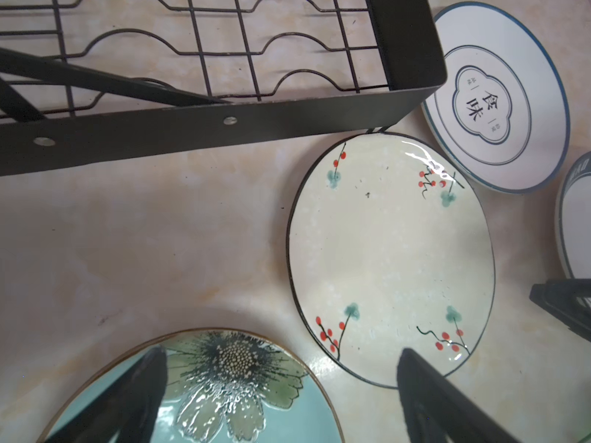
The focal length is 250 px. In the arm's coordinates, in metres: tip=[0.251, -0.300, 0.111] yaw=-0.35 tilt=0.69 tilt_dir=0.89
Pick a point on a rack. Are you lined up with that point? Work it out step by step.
Rack: pixel (280, 119)
Where the gripper would land if it went straight down: (246, 315)
Offset right in the image ≈ 0.014 m
Offset up in the image ≈ 0.125 m
Image right, in the arm's axes = (cos(yaw), sin(yaw)) = (cos(-0.35), sin(-0.35)) = (0.939, -0.343)
Image up, in the arm's axes = (-sin(yaw), cos(yaw)) = (0.343, 0.939)
Move = offset right × image right + offset up × image up = 0.014 × (0.939, -0.343) + 0.125 × (0.343, 0.939) = (0.056, 0.113) m
New position = tip + move = (0.251, -0.300) + (0.056, 0.113) = (0.307, -0.187) m
Distance to move = √(0.056² + 0.113²) = 0.126 m
Lined up (within 0.02 m)? 0.126 ≥ 0.02, so no
